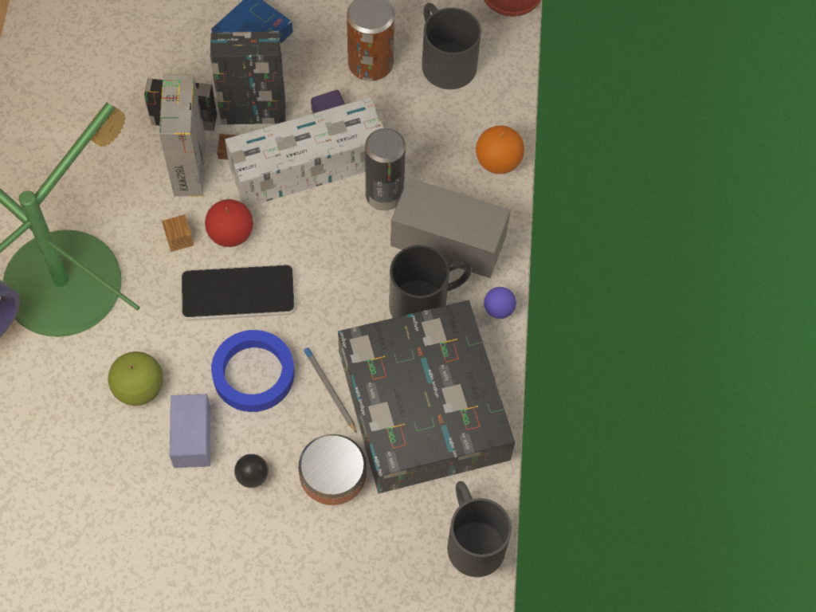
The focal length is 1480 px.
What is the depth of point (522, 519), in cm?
273.6
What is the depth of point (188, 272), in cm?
198.1
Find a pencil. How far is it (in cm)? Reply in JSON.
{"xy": [330, 388], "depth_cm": 191.3}
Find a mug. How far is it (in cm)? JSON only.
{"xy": [477, 534], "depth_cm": 183.6}
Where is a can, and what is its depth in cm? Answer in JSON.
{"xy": [384, 168], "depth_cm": 193.4}
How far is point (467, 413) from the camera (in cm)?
184.0
